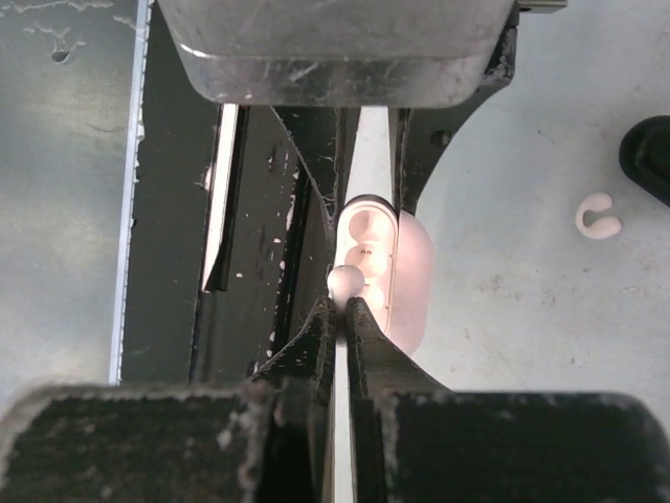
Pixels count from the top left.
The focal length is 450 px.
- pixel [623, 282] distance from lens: 0.275 meters
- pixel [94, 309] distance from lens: 0.352 meters
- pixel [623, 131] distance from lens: 0.262 meters
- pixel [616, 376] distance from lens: 0.285 meters
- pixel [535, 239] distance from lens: 0.282 meters
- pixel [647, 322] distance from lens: 0.276 meters
